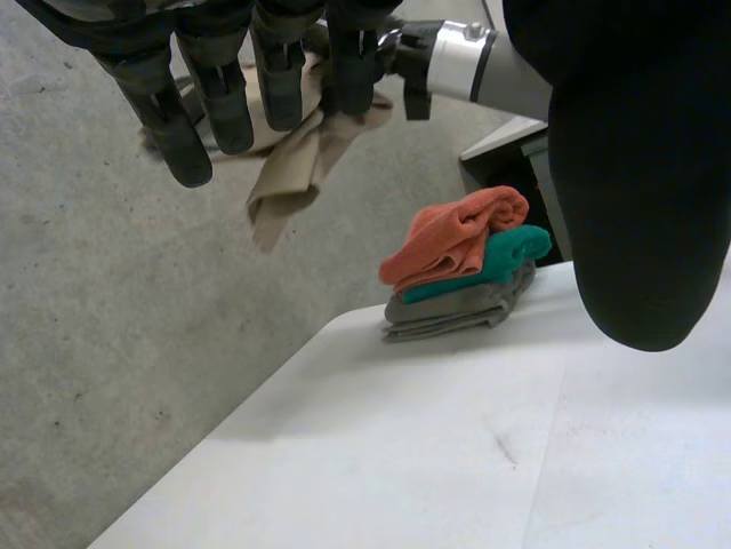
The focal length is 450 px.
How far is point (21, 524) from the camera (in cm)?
52.2
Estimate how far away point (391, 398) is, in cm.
56.2
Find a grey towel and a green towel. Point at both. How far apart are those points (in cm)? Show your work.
Grey towel: pixel (488, 308), depth ~ 60.9 cm
Green towel: pixel (527, 243), depth ~ 61.4 cm
Gap in the image plane ~ 10.5 cm
Depth gap = 61.4 - 60.9 = 0.5 cm
Distance = sqrt(gap in the image plane**2 + depth gap**2) = sqrt(10.5**2 + 0.5**2) = 10.5 cm
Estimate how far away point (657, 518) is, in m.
0.283
